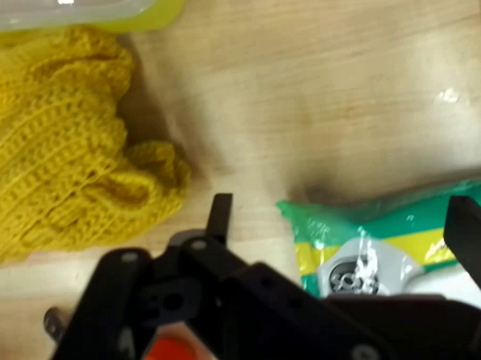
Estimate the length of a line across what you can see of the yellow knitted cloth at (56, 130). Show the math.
Actual span ≈ 15.1 cm
Opposite edges: (30, 33), (89, 247)
Apparent span = √((89 − 30)² + (247 − 33)²) = 222 px
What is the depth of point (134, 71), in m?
0.303
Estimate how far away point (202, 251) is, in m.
0.113
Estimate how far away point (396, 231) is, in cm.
23.2
